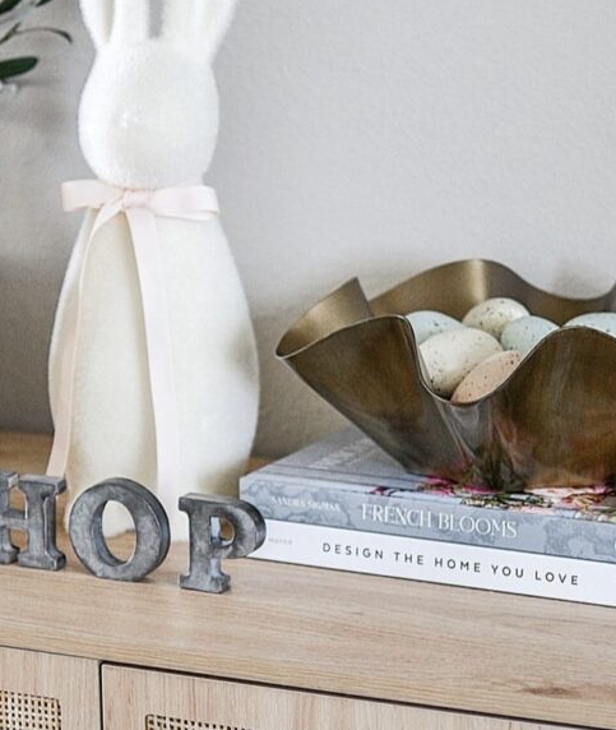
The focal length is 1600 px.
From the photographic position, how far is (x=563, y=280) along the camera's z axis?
52.0 inches

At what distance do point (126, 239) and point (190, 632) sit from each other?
1.10 feet

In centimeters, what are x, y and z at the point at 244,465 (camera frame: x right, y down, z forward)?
(-5, 8, 125)

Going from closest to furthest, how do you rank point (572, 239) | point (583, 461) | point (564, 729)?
point (564, 729)
point (583, 461)
point (572, 239)

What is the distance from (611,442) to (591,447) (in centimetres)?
1

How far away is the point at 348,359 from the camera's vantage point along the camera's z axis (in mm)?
1121

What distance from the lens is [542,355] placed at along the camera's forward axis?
1.05 metres

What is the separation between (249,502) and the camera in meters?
1.12

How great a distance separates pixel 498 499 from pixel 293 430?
1.16 ft

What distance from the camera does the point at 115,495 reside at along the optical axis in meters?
1.08

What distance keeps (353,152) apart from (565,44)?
20 cm

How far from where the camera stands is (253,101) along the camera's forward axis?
1.38 m

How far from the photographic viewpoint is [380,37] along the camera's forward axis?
1.33 metres

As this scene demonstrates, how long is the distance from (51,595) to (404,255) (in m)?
0.46

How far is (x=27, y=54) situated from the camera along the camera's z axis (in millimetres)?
1440

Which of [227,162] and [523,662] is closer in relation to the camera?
[523,662]

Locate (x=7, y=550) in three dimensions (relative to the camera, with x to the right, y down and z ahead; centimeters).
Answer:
(-21, 13, 113)

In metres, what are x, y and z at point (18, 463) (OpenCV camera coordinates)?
(-0.25, 0.09, 1.37)

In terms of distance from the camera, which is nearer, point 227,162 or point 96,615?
point 96,615

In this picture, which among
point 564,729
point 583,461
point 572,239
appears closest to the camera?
point 564,729

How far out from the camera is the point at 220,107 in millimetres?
1377

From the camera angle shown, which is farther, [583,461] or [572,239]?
[572,239]

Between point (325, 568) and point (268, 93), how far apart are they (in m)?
0.45
